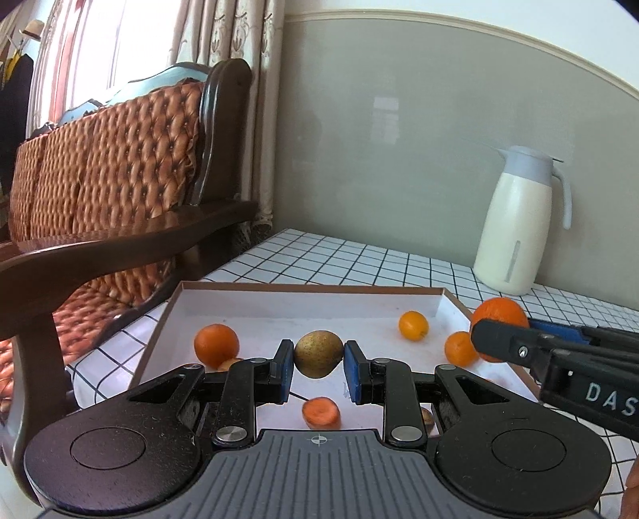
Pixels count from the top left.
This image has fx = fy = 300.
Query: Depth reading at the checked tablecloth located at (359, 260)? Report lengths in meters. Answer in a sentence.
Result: The depth is 0.55 meters.
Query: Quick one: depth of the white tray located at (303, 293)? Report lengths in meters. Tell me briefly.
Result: Maybe 0.34 meters.
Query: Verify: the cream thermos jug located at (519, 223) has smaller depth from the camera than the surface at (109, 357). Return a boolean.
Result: false
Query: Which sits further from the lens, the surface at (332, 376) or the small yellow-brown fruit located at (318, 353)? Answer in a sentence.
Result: The surface at (332, 376) is further.
